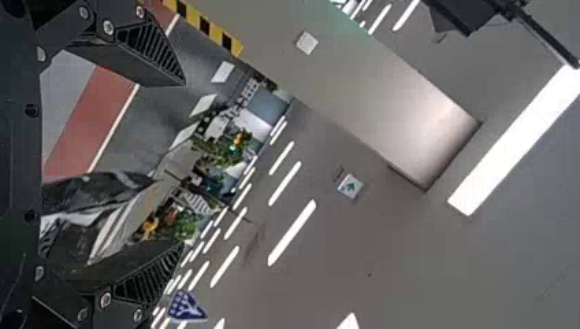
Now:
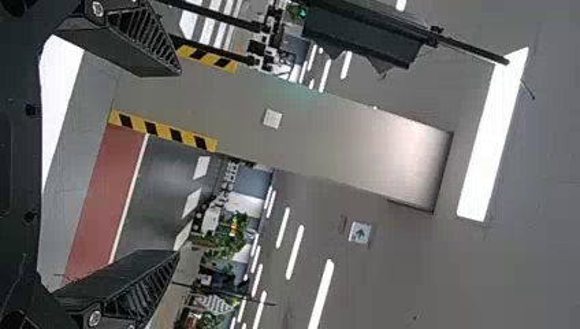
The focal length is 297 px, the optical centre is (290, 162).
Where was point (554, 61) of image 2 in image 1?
out of view
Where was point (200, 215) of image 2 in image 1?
[207, 120]
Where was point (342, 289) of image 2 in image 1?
[315, 230]
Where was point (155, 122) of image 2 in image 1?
[187, 4]
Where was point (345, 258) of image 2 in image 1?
[328, 204]
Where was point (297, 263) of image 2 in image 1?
[283, 195]
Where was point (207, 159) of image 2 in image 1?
[230, 67]
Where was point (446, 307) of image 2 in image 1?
[400, 276]
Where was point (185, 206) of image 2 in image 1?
[195, 106]
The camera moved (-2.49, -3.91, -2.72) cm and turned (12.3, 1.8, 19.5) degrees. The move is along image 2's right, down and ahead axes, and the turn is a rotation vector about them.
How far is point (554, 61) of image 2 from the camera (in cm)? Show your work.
Same point in image 1: out of view, so can't triangulate
Depth by eye ≈ 177.2 cm
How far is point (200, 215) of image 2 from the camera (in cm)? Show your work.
Same point in image 1: (207, 120)
Lens distortion: small
Corrected for the turn = (207, 120) rotated by (-12.3, -1.8, -19.5) degrees = (198, 215)
Disparity in x = 198 - 200 = -2 px, too small to triangulate
Depth by eye ≈ 702.9 cm
